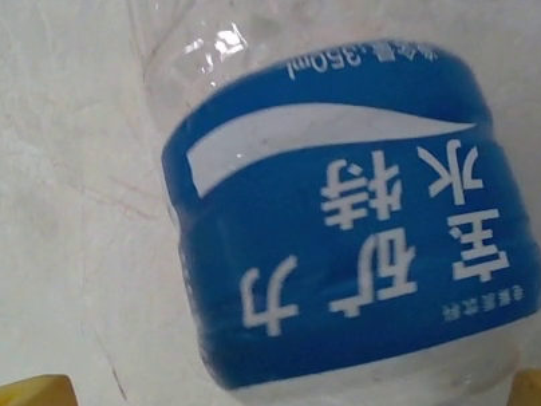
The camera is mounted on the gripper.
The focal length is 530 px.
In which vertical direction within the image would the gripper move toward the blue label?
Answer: up
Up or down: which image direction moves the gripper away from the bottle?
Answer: down
